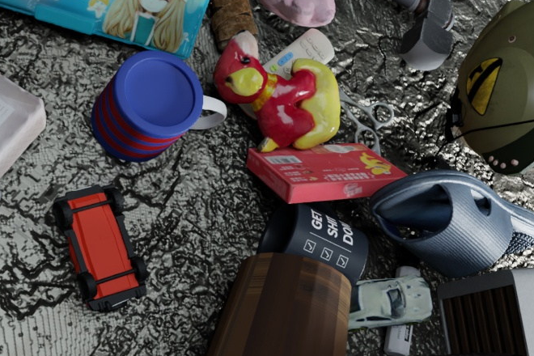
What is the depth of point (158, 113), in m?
0.607
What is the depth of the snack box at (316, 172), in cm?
71.3
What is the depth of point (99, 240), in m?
0.570
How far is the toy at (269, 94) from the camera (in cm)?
70.3
